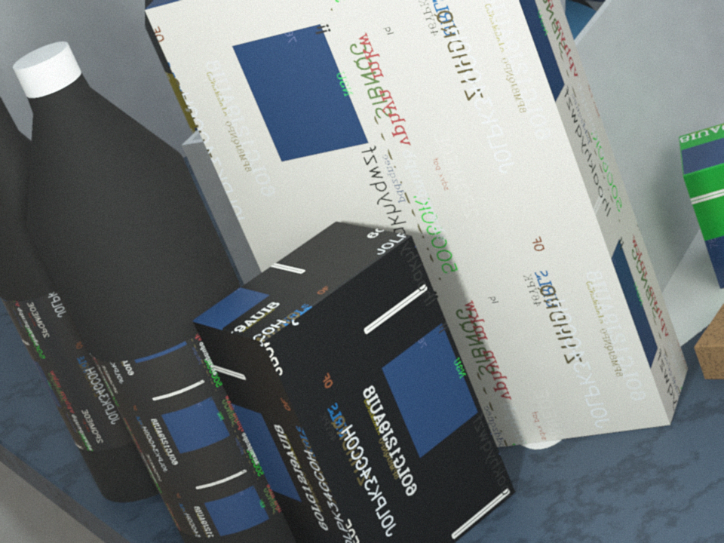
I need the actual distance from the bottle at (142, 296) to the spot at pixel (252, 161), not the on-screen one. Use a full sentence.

Measured point to point, the bottle at (142, 296) and the spot at pixel (252, 161) are 11.1 cm apart.

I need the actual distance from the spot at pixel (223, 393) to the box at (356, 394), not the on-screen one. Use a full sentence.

Measured point to point, the spot at pixel (223, 393) and the box at (356, 394) are 7.8 cm apart.

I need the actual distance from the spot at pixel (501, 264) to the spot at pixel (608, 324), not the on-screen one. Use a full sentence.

Measured point to point, the spot at pixel (501, 264) and the spot at pixel (608, 324) are 6.5 cm apart.

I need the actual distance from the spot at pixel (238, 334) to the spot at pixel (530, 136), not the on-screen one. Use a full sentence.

Measured point to point, the spot at pixel (238, 334) and the spot at pixel (530, 136) are 18.0 cm apart.

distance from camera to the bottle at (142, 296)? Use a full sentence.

By my estimate, the bottle at (142, 296) is 96.2 cm from the camera.

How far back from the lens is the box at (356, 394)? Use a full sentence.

The camera sees the box at (356, 394) at a depth of 95.7 cm.

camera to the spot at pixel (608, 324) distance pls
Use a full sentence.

In camera coordinates, the spot at pixel (608, 324) has a depth of 101.1 cm.

